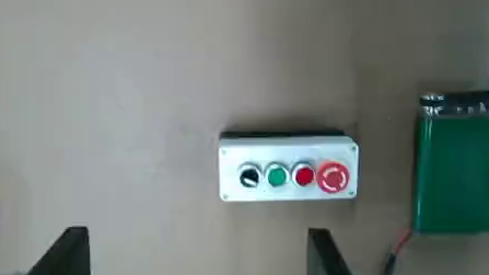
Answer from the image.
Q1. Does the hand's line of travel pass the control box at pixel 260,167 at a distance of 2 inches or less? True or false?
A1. false

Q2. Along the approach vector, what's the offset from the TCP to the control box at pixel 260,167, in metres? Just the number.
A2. 0.357

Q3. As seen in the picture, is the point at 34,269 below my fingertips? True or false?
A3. true

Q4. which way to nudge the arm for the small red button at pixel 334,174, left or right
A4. right

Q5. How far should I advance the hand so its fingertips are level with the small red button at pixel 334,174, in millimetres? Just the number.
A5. 344

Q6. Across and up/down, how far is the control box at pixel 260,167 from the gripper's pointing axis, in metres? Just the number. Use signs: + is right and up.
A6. (0.049, -0.075)

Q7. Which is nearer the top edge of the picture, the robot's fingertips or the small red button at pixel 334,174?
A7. the small red button at pixel 334,174

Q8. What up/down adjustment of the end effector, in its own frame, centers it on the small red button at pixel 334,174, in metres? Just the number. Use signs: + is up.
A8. -0.080

